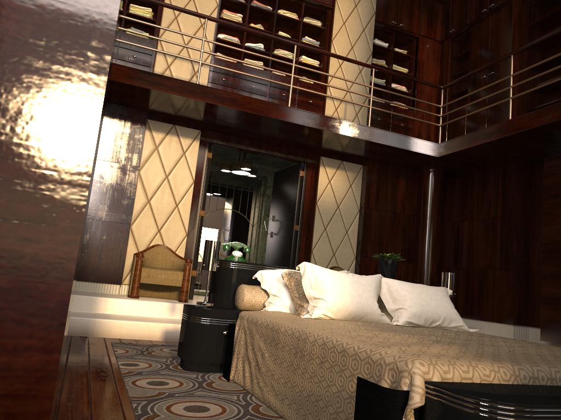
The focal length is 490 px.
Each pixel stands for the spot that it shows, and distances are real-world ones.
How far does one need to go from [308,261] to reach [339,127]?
5.43ft

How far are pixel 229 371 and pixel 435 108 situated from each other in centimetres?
534

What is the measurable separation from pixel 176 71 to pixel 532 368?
480 cm

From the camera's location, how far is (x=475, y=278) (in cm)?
591

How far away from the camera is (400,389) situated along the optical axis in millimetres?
1314

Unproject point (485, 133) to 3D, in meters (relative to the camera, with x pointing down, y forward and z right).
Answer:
(-0.80, 5.03, 2.12)

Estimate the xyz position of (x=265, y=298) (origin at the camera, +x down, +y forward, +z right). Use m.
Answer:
(0.54, 2.93, -0.09)

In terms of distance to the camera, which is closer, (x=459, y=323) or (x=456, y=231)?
(x=459, y=323)

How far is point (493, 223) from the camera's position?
5781mm

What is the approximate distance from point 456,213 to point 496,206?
68 centimetres

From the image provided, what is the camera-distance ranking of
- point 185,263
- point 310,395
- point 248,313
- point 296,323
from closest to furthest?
point 310,395 → point 296,323 → point 248,313 → point 185,263

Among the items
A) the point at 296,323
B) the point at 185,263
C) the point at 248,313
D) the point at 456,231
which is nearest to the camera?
the point at 296,323

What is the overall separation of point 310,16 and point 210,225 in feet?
10.8

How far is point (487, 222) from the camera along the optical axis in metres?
5.87

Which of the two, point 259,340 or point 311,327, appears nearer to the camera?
point 311,327

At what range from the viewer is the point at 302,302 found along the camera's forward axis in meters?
2.70

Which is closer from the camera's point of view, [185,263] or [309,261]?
[185,263]

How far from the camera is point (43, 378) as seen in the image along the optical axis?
1.89 feet

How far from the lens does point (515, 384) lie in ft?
4.57

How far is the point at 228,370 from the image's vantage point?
8.51ft

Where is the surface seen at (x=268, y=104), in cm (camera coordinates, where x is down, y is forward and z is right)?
(-108, 494, -12)

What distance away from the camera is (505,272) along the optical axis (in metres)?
5.51

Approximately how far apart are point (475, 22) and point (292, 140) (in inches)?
117
